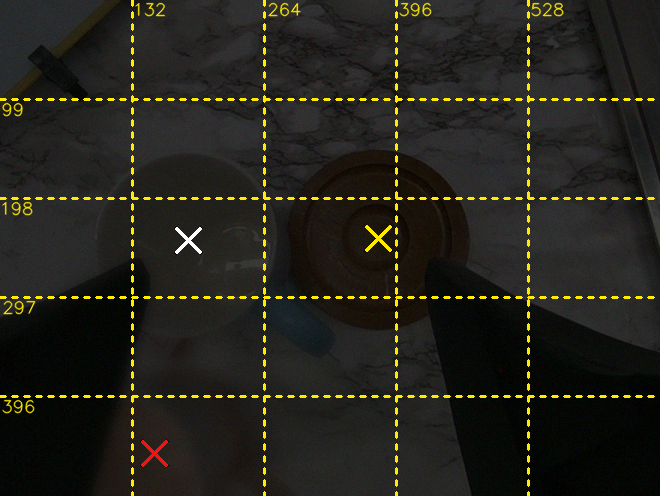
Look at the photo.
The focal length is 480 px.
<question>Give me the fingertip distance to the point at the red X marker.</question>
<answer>20.7 cm.</answer>
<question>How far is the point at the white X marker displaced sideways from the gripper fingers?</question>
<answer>6.5 cm to the left.</answer>
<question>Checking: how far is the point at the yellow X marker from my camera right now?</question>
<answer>29.3 cm.</answer>
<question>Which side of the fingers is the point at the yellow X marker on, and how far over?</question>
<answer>5.0 cm to the right.</answer>
